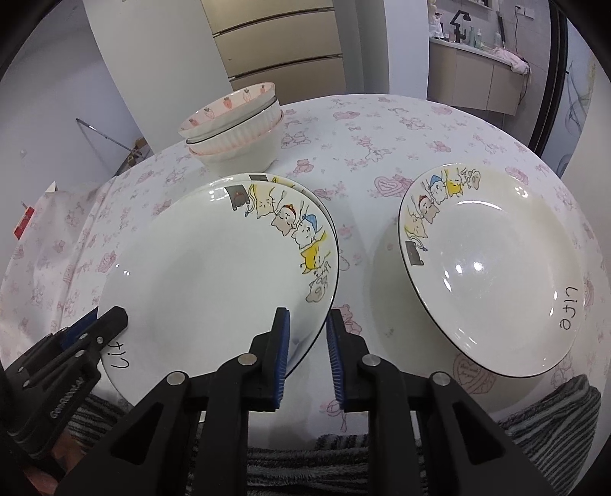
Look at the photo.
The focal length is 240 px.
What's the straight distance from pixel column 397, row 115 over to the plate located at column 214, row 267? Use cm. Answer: 36.3 cm
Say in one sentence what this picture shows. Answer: A black gripper reaches over a table with a pink-patterned white cloth, where white plates decorated with cartoon cats and a stack of bowls are set out.
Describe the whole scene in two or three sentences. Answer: White plates with cartoon cats along their rims sit on a table covered by a white cloth with a pink pattern, and a stack of bowls stands toward the back. Black gripper jaws reach in from the bottom of the view, near a dark striped cloth. Behind the table are pale walls, a set of drawer-like panels and a counter with a tap.
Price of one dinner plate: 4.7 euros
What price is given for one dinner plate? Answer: 4.7 euros
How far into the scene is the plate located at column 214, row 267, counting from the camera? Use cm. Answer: 18.6 cm
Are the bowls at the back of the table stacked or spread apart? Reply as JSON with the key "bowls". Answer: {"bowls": "stacked"}
